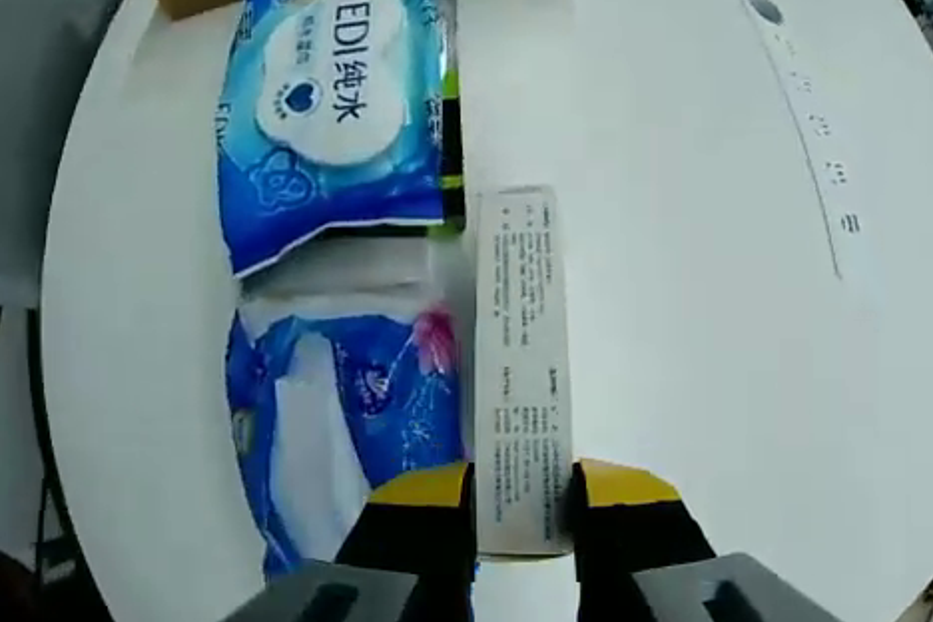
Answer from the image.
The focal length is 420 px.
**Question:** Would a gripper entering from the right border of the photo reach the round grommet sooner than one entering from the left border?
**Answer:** Yes.

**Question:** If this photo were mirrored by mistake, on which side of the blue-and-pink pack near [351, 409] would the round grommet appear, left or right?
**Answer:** Left.

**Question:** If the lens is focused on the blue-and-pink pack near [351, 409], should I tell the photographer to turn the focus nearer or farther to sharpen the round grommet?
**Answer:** Farther.

